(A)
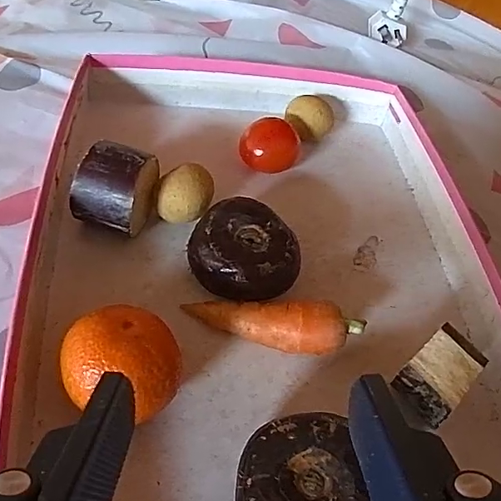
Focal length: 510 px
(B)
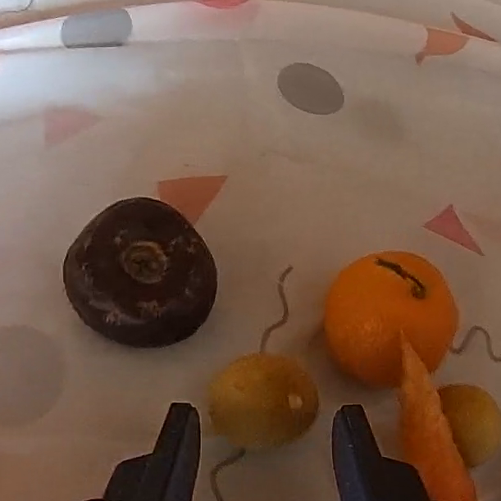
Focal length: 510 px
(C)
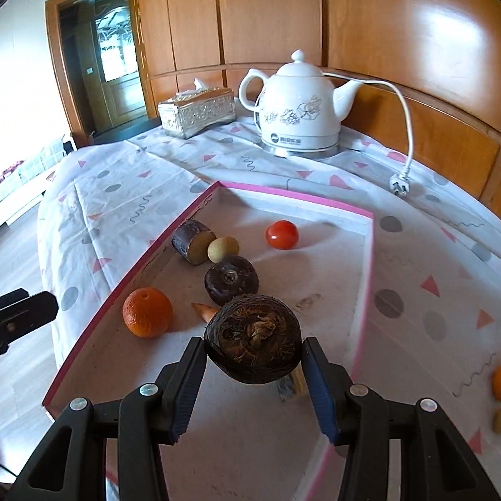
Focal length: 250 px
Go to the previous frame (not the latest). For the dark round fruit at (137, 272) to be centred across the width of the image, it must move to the right.
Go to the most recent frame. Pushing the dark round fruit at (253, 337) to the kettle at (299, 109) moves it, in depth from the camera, farther
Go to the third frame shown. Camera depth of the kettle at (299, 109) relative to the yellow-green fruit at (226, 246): farther.
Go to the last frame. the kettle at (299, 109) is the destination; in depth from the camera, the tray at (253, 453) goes farther
